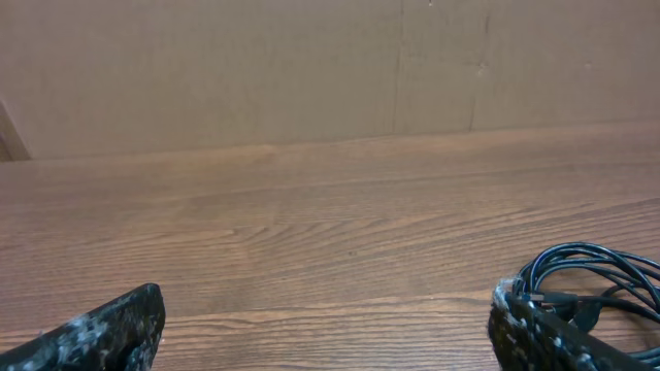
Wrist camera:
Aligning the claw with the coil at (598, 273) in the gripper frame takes 254 mm to the right and 141 mm down.
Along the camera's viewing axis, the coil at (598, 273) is 314 mm out.
